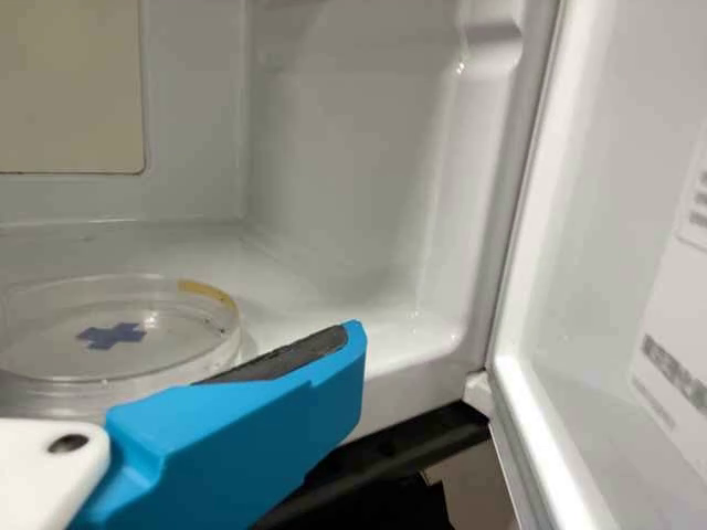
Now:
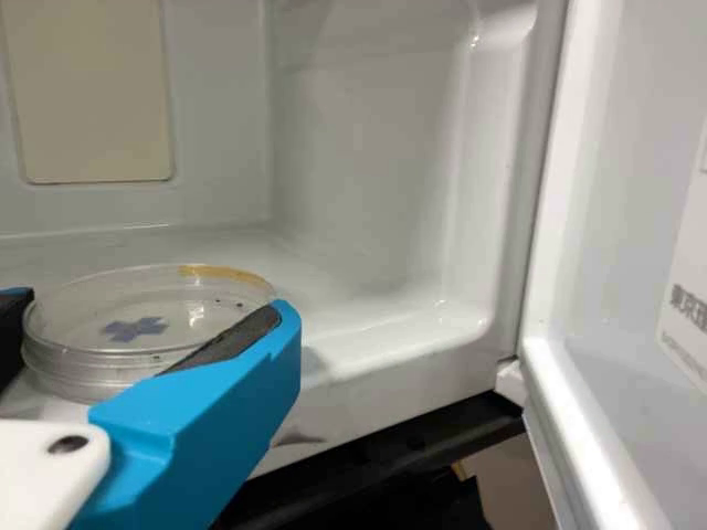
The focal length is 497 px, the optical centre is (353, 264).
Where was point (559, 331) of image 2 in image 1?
[528, 352]
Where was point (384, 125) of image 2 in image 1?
[367, 138]
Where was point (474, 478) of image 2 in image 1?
[441, 483]
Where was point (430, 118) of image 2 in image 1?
[413, 137]
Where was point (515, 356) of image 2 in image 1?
[483, 368]
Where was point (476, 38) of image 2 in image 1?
[462, 65]
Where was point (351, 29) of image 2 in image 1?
[338, 39]
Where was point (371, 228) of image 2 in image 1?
[348, 236]
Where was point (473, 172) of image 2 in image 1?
[453, 194]
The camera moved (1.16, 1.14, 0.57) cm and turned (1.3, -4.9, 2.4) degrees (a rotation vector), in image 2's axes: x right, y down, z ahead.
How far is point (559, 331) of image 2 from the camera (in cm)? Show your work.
Match in image 1: (528, 352)
Lens distortion: small
Without the rotation = (528, 352) rotated by (-1.3, 4.9, -2.4) degrees = (582, 358)
Parallax in y = 358 - 331 = 27 px
Pixels from centre = 358 - 264 = 94 px
Depth = (focal length * move down - pixels from centre * move ahead) / parallax = (497 * 1.14 - 94 * 0.57) / 27 = (566.58 - 53.58) / 27 = 513 / 27 = 19.0 cm
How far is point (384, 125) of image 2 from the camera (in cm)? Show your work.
Match in image 1: (367, 138)
Lens distortion: small
Without the rotation = (367, 138) rotated by (-1.3, 4.9, -2.4) degrees = (404, 148)
Parallax in y = 148 - 125 = 23 px
Pixels from centre = 148 - 264 = -116 px
Depth = (focal length * move down - pixels from centre * move ahead) / parallax = (497 * 1.14 - (-116) * 0.57) / 23 = (566.58 - (-66.12)) / 23 = 632.7 / 23 = 27.5 cm
